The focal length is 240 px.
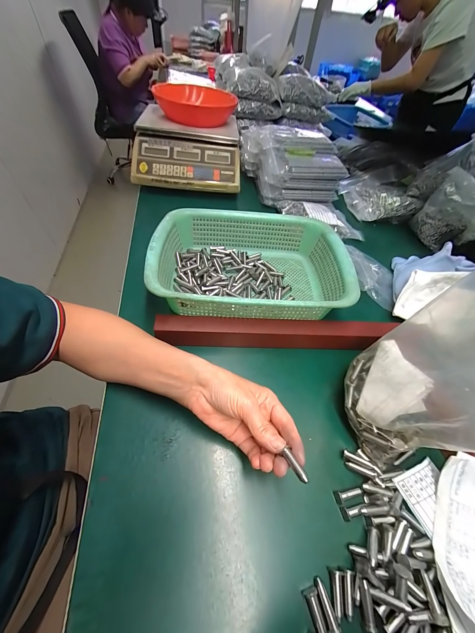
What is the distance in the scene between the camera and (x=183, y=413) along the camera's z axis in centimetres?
27.6

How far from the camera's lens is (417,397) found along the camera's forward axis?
23.0 cm

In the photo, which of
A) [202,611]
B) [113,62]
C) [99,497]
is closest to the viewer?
[202,611]

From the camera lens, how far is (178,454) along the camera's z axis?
252 millimetres

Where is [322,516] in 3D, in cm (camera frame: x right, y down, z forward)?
(8.7, 20.5, 24.2)

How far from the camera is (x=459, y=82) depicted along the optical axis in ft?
3.484

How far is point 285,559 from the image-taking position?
22.4 centimetres

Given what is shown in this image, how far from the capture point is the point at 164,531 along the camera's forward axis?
214 millimetres

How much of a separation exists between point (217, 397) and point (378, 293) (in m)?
0.378

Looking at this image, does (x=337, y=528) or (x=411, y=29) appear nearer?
(x=337, y=528)

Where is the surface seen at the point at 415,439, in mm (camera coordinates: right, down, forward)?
(185, 129, 246)

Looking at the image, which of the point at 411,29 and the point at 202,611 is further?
the point at 411,29

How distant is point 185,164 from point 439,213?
1.928 feet

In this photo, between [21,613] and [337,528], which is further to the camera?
[21,613]

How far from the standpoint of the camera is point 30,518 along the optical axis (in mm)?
288

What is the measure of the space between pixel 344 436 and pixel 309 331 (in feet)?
0.440

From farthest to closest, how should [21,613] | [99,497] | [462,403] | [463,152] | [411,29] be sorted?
[411,29] → [463,152] → [21,613] → [99,497] → [462,403]

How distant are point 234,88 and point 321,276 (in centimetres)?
67.9

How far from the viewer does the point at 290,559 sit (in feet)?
0.733

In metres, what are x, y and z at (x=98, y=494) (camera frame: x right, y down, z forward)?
(-0.131, 0.168, 0.223)

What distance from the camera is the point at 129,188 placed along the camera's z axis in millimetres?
1991

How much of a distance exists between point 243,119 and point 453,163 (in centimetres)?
60.8

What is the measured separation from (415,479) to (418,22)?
1.776 meters
